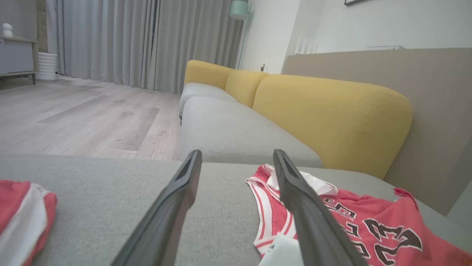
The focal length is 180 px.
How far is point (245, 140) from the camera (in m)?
0.697
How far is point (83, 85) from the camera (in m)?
2.442
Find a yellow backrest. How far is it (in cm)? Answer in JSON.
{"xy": [348, 117], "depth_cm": 73.2}
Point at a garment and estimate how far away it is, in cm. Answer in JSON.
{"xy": [392, 238], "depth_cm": 28.7}
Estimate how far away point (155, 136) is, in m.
1.409
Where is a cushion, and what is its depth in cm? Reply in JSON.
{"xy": [236, 137], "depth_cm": 70.2}
